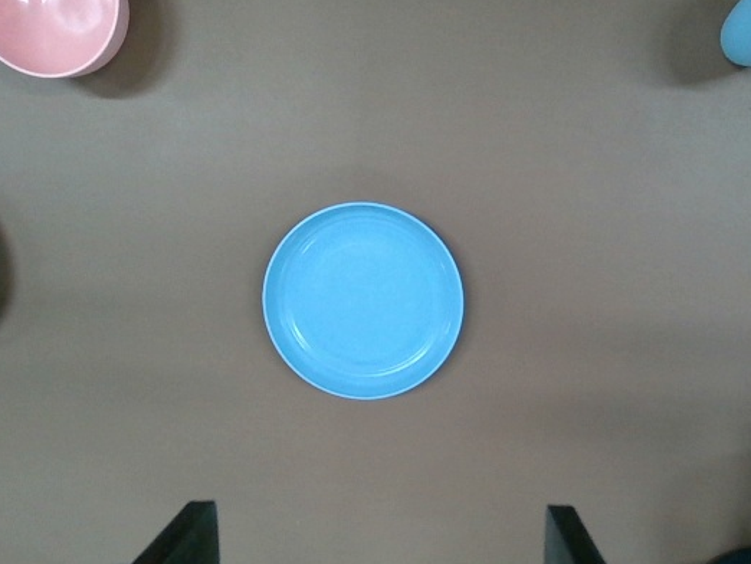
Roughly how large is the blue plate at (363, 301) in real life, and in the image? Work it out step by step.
True span ≈ 20.1 cm
Edge pixels: (262, 300), (463, 300)
Apparent span = 463 − 262 = 201 px
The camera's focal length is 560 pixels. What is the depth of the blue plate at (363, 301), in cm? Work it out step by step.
Depth = focal length × true span ÷ apparent span = 560 × 20.1 ÷ 201 = 56.0 cm
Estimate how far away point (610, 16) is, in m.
0.509
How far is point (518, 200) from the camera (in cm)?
54.5
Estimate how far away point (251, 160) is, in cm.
54.3
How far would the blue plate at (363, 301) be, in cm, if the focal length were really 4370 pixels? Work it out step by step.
Depth = focal length × true span ÷ apparent span = 4370 × 20.1 ÷ 201 = 437.0 cm
